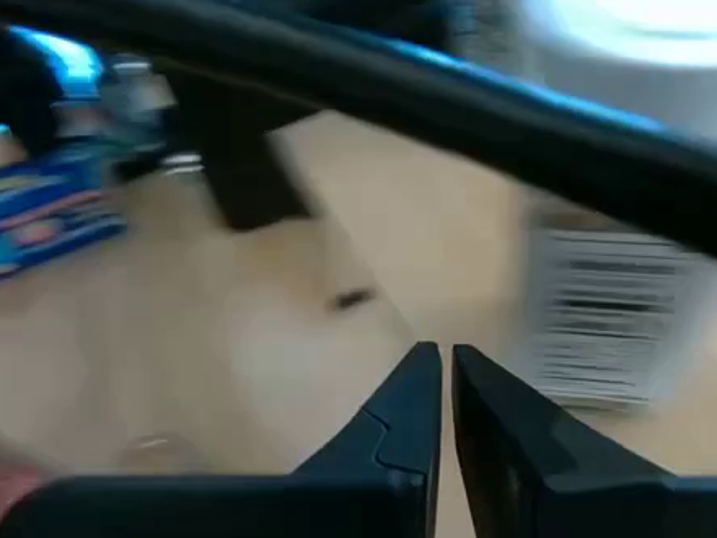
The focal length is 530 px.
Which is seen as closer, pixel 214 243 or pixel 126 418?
pixel 126 418

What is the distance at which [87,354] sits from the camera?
1.266 feet

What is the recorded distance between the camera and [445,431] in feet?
0.978

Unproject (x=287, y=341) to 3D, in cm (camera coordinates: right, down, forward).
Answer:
(-4.7, 4.9, 36.1)

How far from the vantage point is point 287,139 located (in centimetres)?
25.9

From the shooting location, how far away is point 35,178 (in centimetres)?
42.7

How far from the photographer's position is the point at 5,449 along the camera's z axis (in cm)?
27.9

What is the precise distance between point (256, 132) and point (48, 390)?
0.226 metres

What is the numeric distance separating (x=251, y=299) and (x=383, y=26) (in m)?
0.214

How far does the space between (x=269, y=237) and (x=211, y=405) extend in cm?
14.5

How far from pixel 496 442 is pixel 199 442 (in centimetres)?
28.8

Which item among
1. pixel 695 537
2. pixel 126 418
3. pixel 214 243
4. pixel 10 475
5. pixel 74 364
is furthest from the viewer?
pixel 214 243

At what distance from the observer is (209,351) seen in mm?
368

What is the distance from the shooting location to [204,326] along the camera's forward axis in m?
0.383

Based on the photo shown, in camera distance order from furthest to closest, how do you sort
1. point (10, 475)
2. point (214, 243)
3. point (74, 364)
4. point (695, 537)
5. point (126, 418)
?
point (214, 243) > point (74, 364) > point (126, 418) > point (10, 475) > point (695, 537)

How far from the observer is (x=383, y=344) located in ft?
1.134

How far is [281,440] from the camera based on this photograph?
0.316 m

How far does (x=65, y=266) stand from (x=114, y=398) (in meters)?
0.150

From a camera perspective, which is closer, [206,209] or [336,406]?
[336,406]

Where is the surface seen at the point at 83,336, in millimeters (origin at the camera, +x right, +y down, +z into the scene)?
(-198, 49, 398)

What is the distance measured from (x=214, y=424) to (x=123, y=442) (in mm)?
57

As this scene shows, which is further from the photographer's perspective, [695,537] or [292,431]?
[292,431]

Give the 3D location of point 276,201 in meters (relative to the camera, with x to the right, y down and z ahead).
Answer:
(-0.064, -0.053, 0.424)
